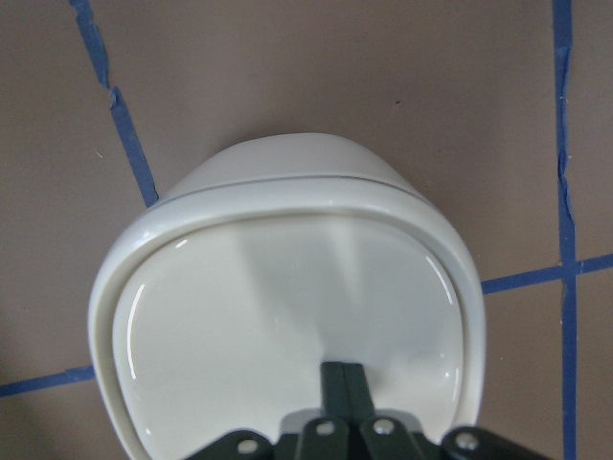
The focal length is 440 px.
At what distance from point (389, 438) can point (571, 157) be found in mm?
221

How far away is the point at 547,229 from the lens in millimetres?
275

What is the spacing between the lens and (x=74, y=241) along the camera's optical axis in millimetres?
272

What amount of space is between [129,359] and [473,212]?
0.681 feet

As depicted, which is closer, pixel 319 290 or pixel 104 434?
pixel 319 290

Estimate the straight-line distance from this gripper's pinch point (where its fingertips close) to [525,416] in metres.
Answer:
0.239

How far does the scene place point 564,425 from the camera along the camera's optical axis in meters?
0.334

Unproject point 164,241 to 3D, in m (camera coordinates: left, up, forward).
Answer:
(0.045, -0.004, 0.135)

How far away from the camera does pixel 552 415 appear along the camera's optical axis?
0.330 metres

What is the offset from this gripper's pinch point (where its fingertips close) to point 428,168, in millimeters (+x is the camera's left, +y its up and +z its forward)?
(-57, 95, 100)

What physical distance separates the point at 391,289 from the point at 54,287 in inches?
9.38

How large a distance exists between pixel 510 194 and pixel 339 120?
113mm

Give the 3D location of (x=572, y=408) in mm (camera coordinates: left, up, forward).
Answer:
(-194, -136, 328)

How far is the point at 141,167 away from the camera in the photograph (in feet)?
0.839

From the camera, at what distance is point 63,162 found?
25.4 centimetres

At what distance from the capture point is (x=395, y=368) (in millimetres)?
151

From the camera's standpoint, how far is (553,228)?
0.902ft

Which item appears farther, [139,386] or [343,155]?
[343,155]

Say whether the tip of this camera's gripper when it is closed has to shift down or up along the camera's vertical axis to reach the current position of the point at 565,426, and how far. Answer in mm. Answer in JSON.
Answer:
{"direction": "down", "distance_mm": 92}

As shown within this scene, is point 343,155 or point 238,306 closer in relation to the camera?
point 238,306

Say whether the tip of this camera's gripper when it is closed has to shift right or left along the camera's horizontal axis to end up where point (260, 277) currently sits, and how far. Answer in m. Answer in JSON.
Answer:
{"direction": "left", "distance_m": 0.027}

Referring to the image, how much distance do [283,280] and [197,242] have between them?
1.14 inches

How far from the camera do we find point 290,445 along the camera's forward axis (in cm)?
11.4

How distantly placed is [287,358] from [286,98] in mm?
148

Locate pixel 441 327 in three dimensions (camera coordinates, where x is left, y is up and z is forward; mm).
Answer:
(-42, -33, 145)

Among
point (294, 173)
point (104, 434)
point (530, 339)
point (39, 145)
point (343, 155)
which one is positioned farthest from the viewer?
point (104, 434)

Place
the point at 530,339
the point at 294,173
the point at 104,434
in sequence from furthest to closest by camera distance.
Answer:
the point at 104,434 > the point at 530,339 > the point at 294,173
